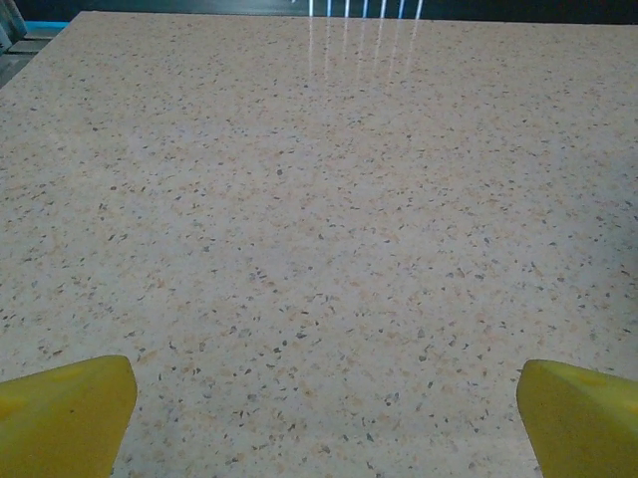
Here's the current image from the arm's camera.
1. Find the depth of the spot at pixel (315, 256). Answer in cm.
20.0 centimetres
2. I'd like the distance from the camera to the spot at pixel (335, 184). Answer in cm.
23.5 centimetres
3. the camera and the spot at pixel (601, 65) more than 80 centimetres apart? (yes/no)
no
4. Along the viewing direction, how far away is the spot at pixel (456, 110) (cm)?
29.2 centimetres
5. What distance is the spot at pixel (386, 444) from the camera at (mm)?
144 millimetres
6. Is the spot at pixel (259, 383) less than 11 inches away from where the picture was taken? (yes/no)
yes
